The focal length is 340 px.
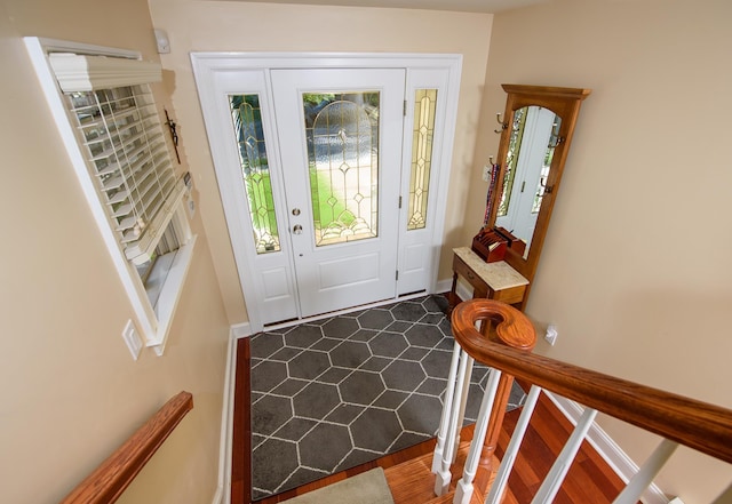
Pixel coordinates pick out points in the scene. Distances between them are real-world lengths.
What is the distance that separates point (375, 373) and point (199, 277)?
141 centimetres

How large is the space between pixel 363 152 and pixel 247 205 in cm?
94

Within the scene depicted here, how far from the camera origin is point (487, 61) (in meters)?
2.51

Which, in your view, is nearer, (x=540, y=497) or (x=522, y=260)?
(x=540, y=497)

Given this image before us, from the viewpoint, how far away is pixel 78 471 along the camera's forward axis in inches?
28.3

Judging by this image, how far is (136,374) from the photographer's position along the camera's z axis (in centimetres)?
103

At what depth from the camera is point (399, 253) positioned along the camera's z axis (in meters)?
3.06

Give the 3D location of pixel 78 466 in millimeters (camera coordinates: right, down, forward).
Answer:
(-614, 459, 721)

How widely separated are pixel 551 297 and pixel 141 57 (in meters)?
2.61

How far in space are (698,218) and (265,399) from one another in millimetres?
2547

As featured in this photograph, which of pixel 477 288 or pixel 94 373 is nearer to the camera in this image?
pixel 94 373

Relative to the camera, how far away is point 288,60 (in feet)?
6.98

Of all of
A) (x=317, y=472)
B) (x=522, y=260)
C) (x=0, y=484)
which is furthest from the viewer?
(x=522, y=260)

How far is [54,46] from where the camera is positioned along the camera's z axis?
85 cm

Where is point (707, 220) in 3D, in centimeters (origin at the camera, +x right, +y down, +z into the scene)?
(136, -13, 134)

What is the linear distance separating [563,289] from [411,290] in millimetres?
1469

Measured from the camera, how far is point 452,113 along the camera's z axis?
261cm

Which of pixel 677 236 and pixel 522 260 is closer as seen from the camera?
pixel 677 236

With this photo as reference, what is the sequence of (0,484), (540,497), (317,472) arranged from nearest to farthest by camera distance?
(0,484)
(540,497)
(317,472)

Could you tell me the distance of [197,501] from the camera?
1394mm

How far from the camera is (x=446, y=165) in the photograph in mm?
2789

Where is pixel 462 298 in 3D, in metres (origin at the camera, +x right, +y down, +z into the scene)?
(0.92, 0.45, 3.23)

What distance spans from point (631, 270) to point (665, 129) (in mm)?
647
